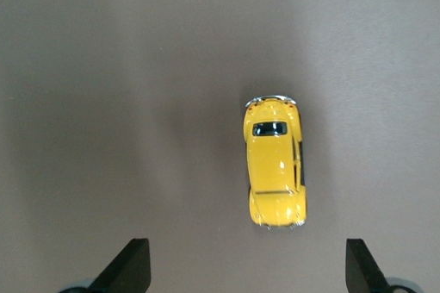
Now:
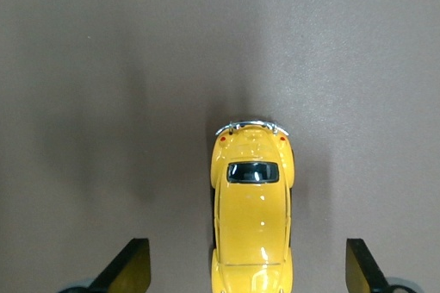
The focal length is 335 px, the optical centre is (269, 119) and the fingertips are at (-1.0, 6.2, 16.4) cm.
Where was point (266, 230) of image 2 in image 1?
[281, 168]
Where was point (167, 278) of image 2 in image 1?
[221, 210]
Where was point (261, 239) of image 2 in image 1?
[278, 174]
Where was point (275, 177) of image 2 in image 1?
[285, 131]
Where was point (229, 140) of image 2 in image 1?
[254, 109]
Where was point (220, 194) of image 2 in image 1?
[249, 146]
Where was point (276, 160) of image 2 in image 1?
[286, 120]
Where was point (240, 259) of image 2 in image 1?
[265, 188]
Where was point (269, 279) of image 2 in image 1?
[287, 205]
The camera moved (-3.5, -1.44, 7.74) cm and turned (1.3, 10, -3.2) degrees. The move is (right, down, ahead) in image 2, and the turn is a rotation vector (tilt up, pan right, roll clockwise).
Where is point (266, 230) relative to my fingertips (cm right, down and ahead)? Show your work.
In image 1: (281, 168)
Lens distortion: small
With the camera's turn undone = (281, 168) rotated by (-1.3, -10, 3.2) degrees = (219, 175)
Parallax in y = 175 - 230 = -55 px
Pixels from centre = 175 - 119 = 56 px
Depth = (focal length * move down - pixels from centre * move ahead) / parallax = (335 * (-1.44) - 56 * 7.74) / (-55) = (-482.4 - 433.44) / (-55) = -915.84 / (-55) = 16.7 cm
Right of the camera = (x - centre x) * depth / focal length = (266 - 269) * 16.7 / 335 = -0.1 cm
Down from the camera = (y - centre y) * depth / focal length = (230 - 119) * 16.7 / 335 = 5.5 cm
From the fingertips = (right, down, depth) - fingertips = (-0.1, 5.5, 16.7) - (-1.0, 6.2, 16.4) = (0.9, -0.7, 0.3) cm
Between the fingers? yes
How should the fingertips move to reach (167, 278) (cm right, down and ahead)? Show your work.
In image 1: (221, 210)
Lens distortion: small
With the camera's turn undone = (221, 210) rotated by (-1.3, -10, 3.2) degrees = (153, 218)
Parallax in y = 218 - 278 = -60 px
Pixels from centre = 218 - 119 = 99 px
Depth = (focal length * move down - pixels from centre * move ahead) / parallax = (335 * (-1.44) - 99 * 7.74) / (-60) = (-482.4 - 766.26) / (-60) = -1248.66 / (-60) = 20.8 cm
Right of the camera = (x - centre x) * depth / focal length = (167 - 269) * 20.8 / 335 = -6.3 cm
Down from the camera = (y - centre y) * depth / focal length = (278 - 119) * 20.8 / 335 = 9.9 cm
From the fingertips = (right, down, depth) - fingertips = (-6.3, 9.9, 20.8) - (-1.0, 6.2, 16.4) = (-5.3, 3.7, 4.4) cm
Between the fingers? no
